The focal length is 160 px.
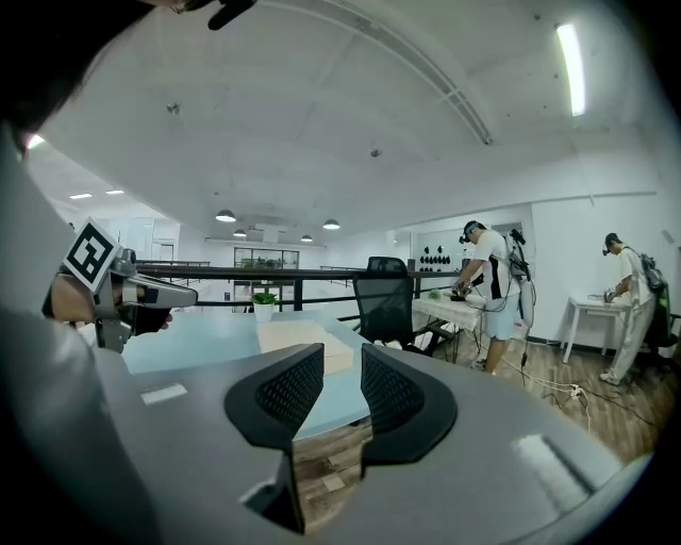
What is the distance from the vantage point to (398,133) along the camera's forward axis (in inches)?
96.70

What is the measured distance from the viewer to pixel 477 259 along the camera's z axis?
1138mm

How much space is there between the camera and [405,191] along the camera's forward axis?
11.756 feet

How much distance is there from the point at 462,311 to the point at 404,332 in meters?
0.520

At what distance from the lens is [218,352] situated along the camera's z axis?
415 millimetres

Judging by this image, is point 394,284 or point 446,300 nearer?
point 394,284

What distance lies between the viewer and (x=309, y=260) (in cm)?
708.4

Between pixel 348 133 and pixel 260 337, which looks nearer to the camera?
pixel 260 337

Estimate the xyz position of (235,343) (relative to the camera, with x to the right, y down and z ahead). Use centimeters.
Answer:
(-39.3, 28.9, 49.6)

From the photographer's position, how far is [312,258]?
7.126m

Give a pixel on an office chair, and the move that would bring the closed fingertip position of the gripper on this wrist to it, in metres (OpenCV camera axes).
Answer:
(386, 294), offset (0.356, 0.172, 1.096)

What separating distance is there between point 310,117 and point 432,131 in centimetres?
225.6

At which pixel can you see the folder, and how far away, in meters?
(303, 339), 0.509 meters

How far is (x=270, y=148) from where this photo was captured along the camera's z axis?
2.821 m

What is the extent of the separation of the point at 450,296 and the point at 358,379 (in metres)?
1.672

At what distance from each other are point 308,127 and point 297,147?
588 mm

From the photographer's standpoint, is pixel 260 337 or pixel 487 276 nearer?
pixel 260 337

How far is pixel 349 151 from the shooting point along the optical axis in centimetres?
307.2

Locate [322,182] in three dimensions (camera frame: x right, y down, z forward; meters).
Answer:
(-0.525, -2.314, 4.172)
